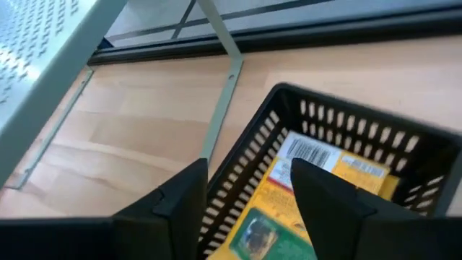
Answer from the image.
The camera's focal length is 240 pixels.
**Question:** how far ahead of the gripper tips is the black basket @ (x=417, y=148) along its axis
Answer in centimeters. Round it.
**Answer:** 2

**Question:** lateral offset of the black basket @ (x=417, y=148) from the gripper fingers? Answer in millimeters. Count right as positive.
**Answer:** 95

